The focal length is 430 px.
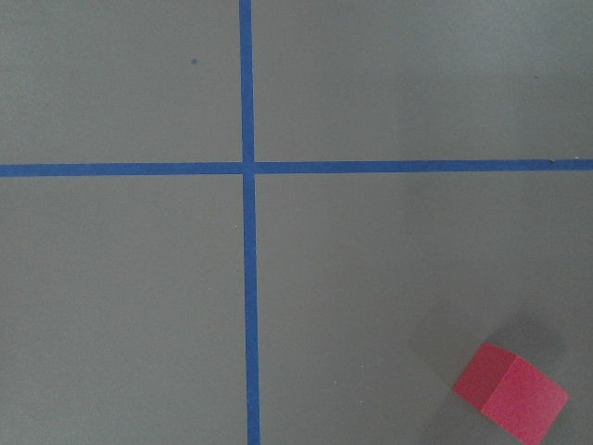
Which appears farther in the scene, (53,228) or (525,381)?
(53,228)

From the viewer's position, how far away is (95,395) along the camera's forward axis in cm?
33.9

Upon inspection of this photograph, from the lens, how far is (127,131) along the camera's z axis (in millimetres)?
352

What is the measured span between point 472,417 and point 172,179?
32.0 centimetres

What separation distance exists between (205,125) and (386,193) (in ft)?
0.53

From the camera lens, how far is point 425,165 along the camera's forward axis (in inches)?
14.60

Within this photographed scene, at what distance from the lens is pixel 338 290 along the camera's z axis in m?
0.36

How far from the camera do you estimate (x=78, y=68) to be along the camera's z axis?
1.153 ft

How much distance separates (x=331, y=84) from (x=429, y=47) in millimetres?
94

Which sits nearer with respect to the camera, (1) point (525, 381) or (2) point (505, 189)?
(1) point (525, 381)

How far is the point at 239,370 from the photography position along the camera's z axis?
34.8 cm

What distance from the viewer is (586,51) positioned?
389 mm

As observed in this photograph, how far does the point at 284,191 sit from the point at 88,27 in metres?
0.21

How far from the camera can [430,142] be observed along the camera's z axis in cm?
37.2

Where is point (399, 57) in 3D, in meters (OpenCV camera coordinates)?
(0.090, -0.145, 0.374)

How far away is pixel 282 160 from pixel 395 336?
0.573 ft

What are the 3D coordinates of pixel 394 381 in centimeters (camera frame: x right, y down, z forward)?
(8.1, 13.1, 35.8)

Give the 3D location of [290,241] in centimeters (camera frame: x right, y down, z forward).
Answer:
(-0.5, 1.4, 35.8)

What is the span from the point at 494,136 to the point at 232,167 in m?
0.23

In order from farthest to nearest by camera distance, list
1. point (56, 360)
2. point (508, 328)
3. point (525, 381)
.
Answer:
point (508, 328), point (56, 360), point (525, 381)

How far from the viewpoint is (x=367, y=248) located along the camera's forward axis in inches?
14.27

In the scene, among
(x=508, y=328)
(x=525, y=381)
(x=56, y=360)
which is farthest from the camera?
(x=508, y=328)

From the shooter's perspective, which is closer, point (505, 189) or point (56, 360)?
point (56, 360)
